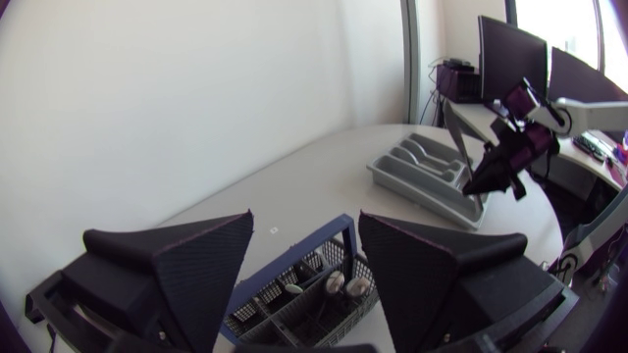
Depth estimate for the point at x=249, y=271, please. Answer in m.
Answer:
0.434
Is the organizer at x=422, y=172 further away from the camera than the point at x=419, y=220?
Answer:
Yes.
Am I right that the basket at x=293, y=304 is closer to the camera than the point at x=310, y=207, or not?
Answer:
Yes.
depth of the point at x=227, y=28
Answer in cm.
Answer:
54.5
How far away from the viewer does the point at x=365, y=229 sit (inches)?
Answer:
3.6
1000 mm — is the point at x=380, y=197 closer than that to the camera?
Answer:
Yes.
